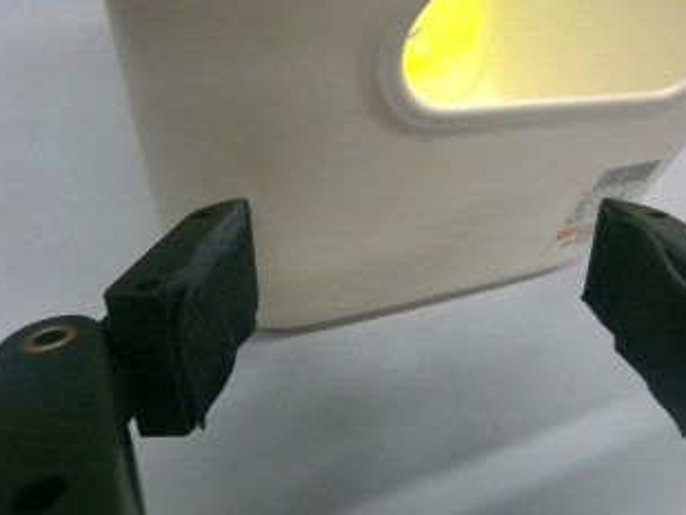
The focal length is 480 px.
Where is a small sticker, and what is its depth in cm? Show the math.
Location: (618, 185)
Opposite edges: (560, 244), (640, 164)
Span in the image = sqrt((640 - 560)^2 + (244 - 164)^2) = 113 px
Physical span ≈ 3.4 cm
Depth = focal length * physical span / span in the image = 480 * 3.4 / 113 = 14.4 cm
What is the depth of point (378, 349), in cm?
15.5
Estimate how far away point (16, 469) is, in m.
0.048
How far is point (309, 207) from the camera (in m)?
0.104
